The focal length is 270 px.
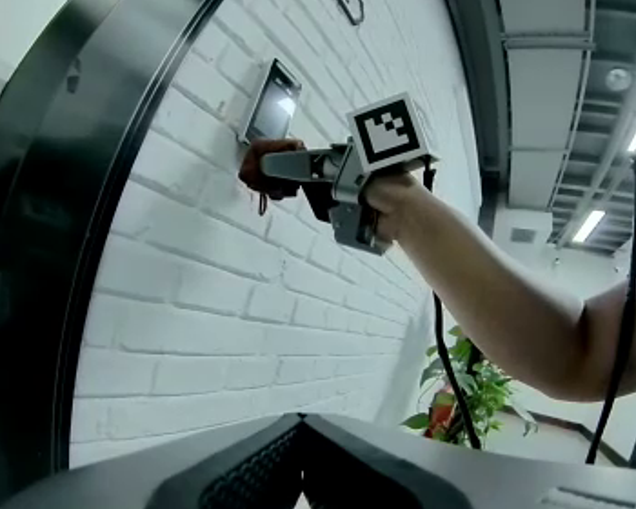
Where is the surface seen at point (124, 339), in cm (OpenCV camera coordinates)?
(-22.8, 9.6, 27.0)

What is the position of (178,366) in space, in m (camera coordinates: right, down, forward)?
(-0.192, 0.152, 0.331)

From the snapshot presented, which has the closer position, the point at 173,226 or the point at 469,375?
the point at 173,226

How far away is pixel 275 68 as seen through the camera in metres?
0.387

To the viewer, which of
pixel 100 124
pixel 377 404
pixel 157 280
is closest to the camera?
pixel 100 124

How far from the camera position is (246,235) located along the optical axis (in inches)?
16.25

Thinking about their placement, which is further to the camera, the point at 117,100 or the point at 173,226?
the point at 173,226

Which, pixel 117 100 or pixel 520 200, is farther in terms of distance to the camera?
pixel 520 200

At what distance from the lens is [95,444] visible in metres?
0.229

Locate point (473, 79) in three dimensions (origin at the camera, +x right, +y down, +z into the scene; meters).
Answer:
(1.430, -1.640, 2.174)

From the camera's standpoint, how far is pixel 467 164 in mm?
2298

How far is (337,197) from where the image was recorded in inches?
11.10

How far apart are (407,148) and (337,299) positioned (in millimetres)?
463

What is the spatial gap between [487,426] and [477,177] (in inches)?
88.72

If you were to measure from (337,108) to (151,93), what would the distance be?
418mm

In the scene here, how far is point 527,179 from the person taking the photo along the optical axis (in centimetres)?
280.0

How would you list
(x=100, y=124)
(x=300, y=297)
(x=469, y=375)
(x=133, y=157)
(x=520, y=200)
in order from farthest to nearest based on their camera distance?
(x=520, y=200), (x=469, y=375), (x=300, y=297), (x=133, y=157), (x=100, y=124)

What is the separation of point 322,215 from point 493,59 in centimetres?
258.5

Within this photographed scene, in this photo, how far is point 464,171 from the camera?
2.147 metres

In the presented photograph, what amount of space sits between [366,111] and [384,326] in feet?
2.709

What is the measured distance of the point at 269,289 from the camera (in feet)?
1.532

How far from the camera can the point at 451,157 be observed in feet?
5.358

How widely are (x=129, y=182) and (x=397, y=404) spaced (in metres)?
1.519
